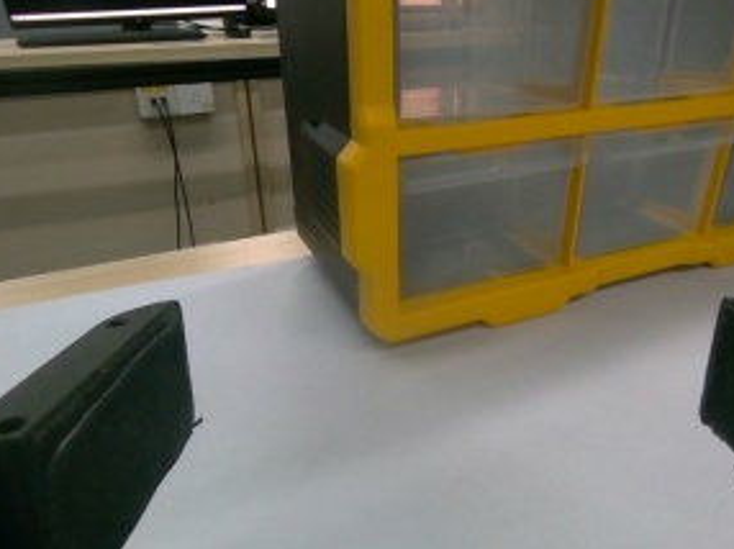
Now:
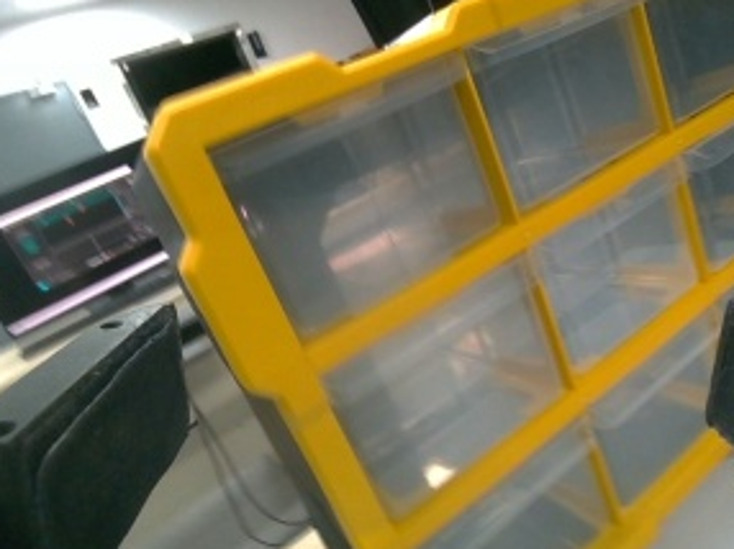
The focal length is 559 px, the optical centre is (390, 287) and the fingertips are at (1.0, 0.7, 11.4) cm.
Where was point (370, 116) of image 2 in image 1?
out of view
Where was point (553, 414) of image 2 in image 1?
[563, 118]
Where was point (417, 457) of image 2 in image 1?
[439, 77]
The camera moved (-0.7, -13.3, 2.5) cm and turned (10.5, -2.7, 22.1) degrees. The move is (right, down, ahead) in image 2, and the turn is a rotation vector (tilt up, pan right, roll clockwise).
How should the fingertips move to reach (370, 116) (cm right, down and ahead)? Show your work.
In image 1: out of view, so can't triangulate
Estimated depth: about 21.9 cm
Right of the camera = (x - centre x) * depth / focal length = (370 - 390) * 21.9 / 559 = -0.8 cm
Down from the camera = (y - centre y) * depth / focal length = (116 - 287) * 21.9 / 559 = -6.7 cm
From the fingertips = (right, down, depth) - fingertips = (-0.8, -6.7, 21.9) - (1.0, 0.7, 11.4) = (-1.8, -7.4, 10.5) cm
Is that point where the fingertips would close? no
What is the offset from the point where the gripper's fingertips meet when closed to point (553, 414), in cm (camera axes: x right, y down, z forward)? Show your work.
In image 1: (563, 118)
Lens distortion: small
Corrected for the turn = (563, 118) rotated by (-10.5, 2.7, -22.1) degrees = (528, 166)
Parallax in y = 166 - 414 = -248 px
Pixels from centre = 166 - 287 = -121 px
Depth = (focal length * move down - pixels from centre * move ahead) / parallax = (559 * (-13.3) - (-121) * 2.5) / (-248) = (-7434.7 - (-302.5)) / (-248) = -7132.2 / (-248) = 28.8 cm
Right of the camera = (x - centre x) * depth / focal length = (553 - 390) * 28.8 / 559 = 8.4 cm
Down from the camera = (y - centre y) * depth / focal length = (414 - 287) * 28.8 / 559 = 6.5 cm
From the fingertips = (right, down, depth) - fingertips = (8.4, 6.5, 28.8) - (1.0, 0.7, 11.4) = (7.4, 5.8, 17.4) cm
Is that point where the fingertips would close? no
